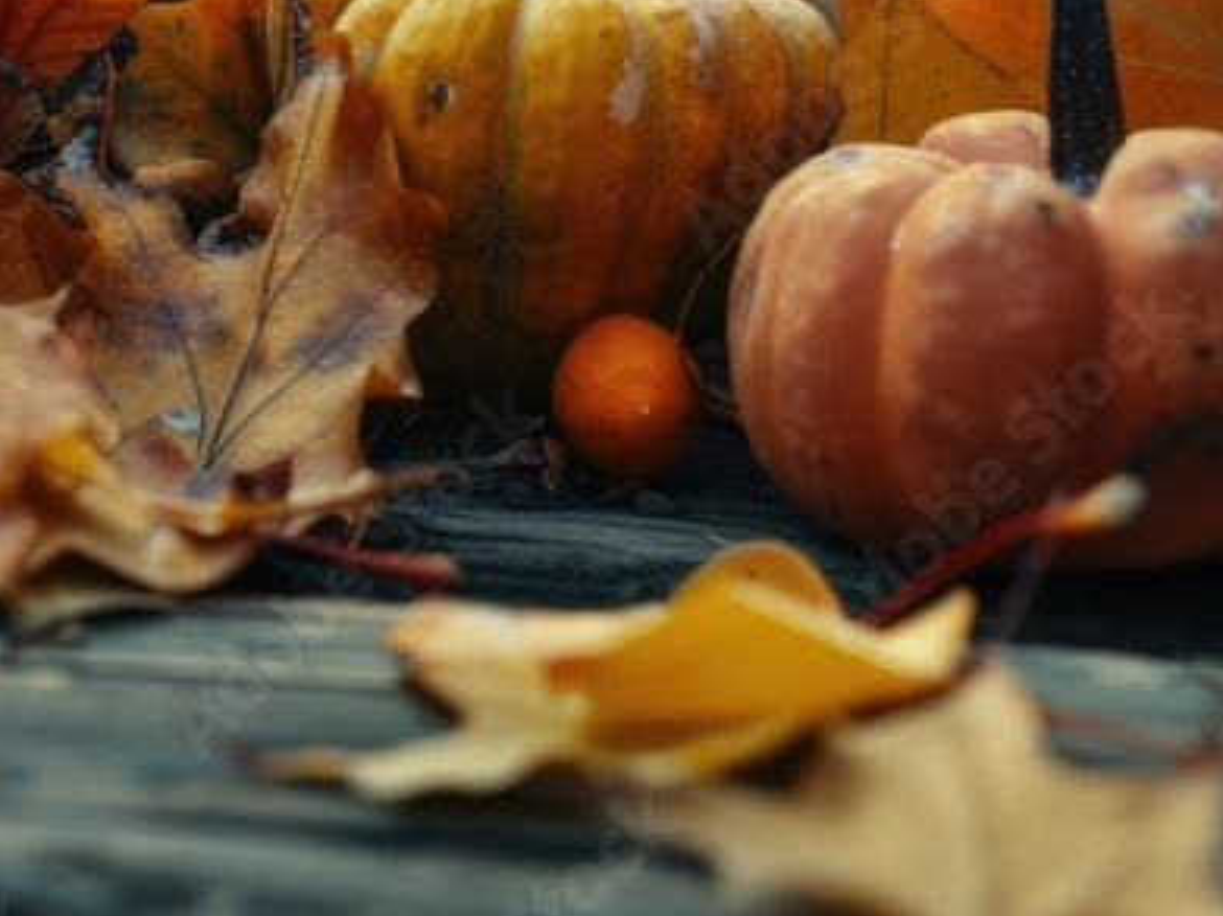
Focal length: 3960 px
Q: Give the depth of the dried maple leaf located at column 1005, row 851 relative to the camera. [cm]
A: 48.7 centimetres
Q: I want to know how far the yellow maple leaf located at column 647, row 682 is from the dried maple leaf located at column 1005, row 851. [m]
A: 0.059 metres
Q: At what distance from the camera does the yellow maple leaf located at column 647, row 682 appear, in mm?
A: 530 millimetres
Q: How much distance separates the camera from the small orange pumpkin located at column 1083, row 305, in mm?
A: 612 millimetres
